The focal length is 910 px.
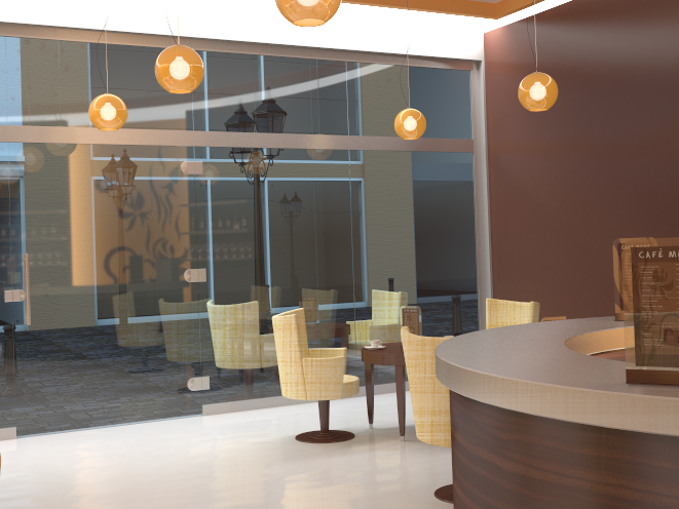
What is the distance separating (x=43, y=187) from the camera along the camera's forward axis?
7.80 metres

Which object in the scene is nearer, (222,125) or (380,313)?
(222,125)

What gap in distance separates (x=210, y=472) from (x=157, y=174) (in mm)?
3073

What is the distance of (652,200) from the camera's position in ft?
25.5

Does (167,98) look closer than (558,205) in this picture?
Yes

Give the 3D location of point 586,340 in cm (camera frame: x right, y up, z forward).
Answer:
(109, -38, 405)

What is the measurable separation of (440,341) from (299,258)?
3.88 metres

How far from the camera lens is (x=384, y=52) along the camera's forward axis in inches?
367

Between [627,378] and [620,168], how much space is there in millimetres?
5857

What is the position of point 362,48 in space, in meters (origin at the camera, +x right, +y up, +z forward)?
(0.23, 2.09, 9.18)

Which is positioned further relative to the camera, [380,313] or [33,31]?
[380,313]

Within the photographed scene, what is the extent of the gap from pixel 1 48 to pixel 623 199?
5.55 m

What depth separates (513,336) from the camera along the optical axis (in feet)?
13.2

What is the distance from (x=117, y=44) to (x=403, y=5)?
110 inches

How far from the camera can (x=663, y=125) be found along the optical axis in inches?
300

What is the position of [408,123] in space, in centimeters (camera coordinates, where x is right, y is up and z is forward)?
(63, 120, 829)

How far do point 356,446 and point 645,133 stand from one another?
3649 mm

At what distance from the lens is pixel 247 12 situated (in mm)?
8600

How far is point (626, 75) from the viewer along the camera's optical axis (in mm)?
8022

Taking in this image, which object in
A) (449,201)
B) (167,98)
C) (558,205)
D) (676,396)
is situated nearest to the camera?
(676,396)

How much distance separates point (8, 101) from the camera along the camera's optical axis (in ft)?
25.2

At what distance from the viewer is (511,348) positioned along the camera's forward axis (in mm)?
3571

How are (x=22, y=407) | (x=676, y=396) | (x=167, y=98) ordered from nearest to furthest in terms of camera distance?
(x=676, y=396)
(x=22, y=407)
(x=167, y=98)
